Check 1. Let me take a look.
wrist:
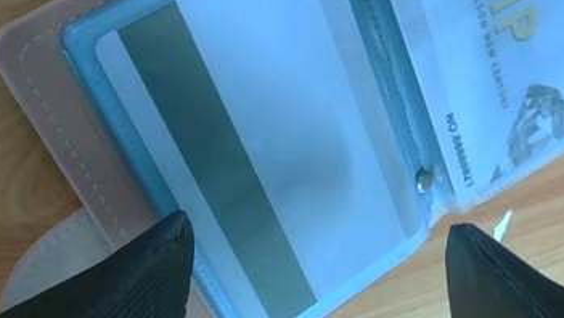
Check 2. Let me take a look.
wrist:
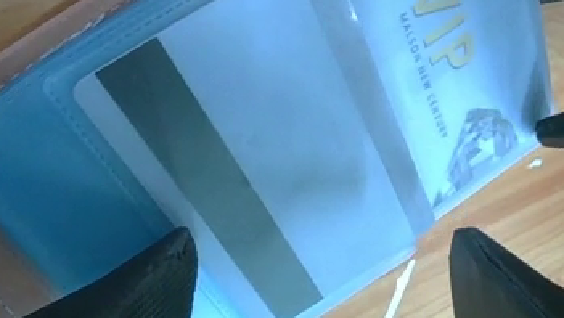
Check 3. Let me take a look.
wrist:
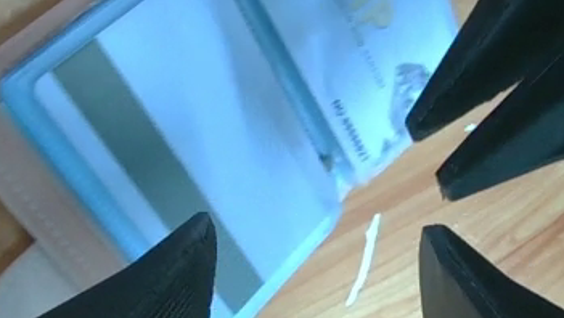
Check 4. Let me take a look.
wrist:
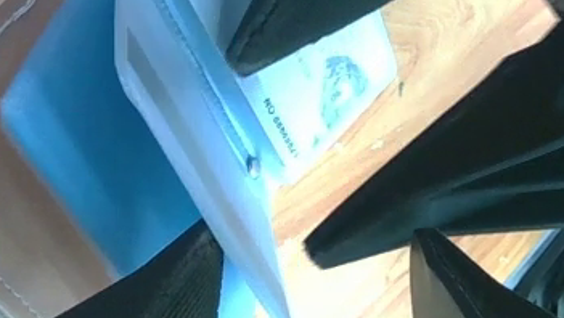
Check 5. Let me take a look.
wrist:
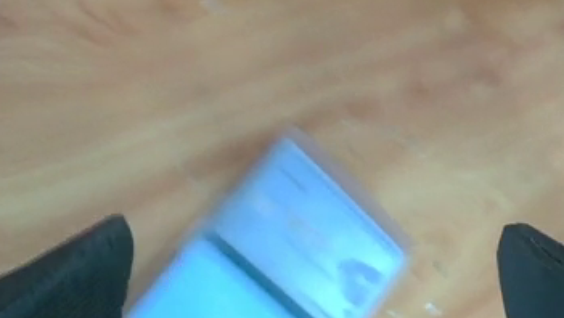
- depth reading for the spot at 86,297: 12.1 centimeters
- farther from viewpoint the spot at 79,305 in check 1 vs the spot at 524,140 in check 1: The spot at 524,140 in check 1
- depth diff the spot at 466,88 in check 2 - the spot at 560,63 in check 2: -5.1 centimeters
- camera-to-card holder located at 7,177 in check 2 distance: 12.5 centimeters
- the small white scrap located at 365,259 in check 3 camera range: 24.8 centimeters
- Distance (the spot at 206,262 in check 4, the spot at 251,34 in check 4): 6.9 centimeters
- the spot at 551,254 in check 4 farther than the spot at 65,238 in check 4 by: 27.9 centimeters
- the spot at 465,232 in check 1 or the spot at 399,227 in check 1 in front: The spot at 465,232 in check 1
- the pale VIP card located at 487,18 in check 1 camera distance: 16.9 centimeters
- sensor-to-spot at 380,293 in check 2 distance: 20.8 centimeters
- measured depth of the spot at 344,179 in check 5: 40.2 centimeters
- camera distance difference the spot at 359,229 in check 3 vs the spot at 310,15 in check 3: 5.1 centimeters
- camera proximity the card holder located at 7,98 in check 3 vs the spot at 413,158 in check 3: The card holder located at 7,98 in check 3
